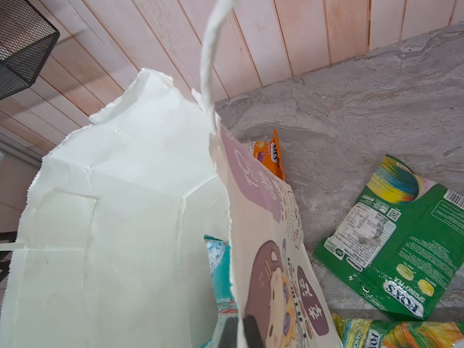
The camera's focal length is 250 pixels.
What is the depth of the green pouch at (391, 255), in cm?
29.2
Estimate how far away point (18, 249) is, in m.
0.196
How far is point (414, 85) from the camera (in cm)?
39.7
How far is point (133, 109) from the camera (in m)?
0.181
